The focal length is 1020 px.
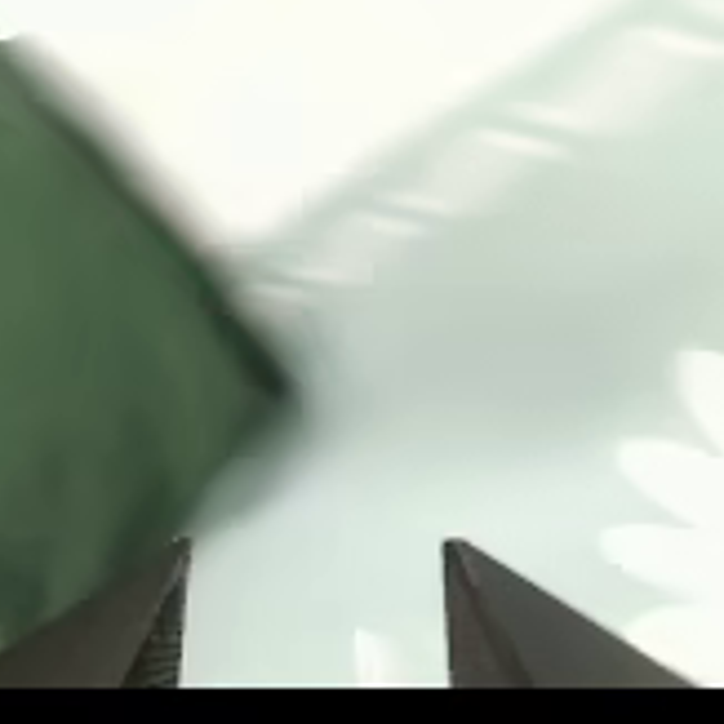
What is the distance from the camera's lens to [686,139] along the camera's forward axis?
0.201 meters

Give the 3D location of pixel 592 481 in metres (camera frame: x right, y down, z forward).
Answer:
(0.051, 0.027, 0.227)

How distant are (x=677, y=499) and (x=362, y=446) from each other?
81 mm

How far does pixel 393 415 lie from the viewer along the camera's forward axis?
10.05 inches

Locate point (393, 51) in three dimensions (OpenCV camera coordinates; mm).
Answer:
(7, -72, 235)

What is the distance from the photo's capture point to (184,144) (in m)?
0.280

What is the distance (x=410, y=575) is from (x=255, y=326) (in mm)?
79

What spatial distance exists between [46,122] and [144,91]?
43mm

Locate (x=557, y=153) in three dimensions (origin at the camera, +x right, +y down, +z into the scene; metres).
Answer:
(0.041, -0.044, 0.215)

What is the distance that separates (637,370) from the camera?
0.216 meters

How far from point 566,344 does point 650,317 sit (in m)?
0.020

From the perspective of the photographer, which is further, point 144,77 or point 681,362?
point 144,77

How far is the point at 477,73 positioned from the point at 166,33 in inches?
3.87

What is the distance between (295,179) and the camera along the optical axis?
0.259m

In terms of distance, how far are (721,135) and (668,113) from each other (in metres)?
0.011

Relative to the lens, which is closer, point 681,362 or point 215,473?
point 681,362

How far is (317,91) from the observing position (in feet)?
0.820

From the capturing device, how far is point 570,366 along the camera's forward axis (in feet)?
0.736

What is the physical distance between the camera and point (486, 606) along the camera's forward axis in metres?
0.166

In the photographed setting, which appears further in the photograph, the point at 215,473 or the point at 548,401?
the point at 215,473

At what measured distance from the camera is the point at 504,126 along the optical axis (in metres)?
0.222
